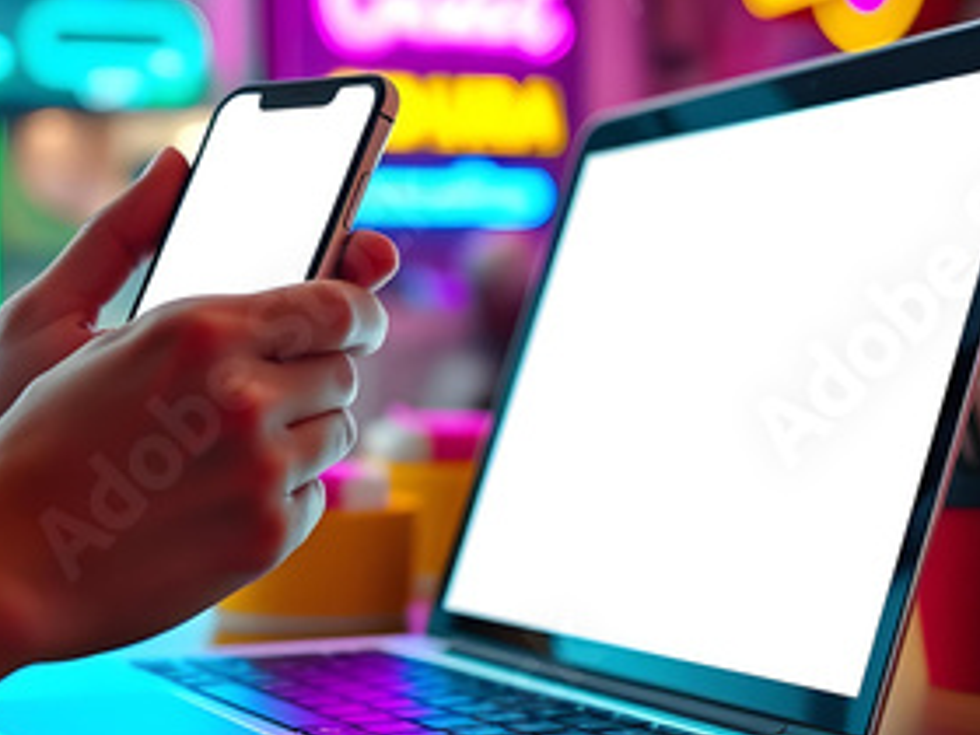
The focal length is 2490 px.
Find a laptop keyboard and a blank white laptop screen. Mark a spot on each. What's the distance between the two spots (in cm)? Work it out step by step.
Laptop keyboard: pixel (428, 715), depth ≈ 87.4 cm
Blank white laptop screen: pixel (740, 379), depth ≈ 94.0 cm
Gap across the image ≈ 16.8 cm
Depth gap = 94.0 − 87.4 = 6.6 cm
Total distance = √(gap across the image² + depth gap²) = √(16.8² + 6.6²) = 18.0 cm
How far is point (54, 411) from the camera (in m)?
0.743
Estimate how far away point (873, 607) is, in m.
0.834
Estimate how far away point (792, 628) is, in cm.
86.1
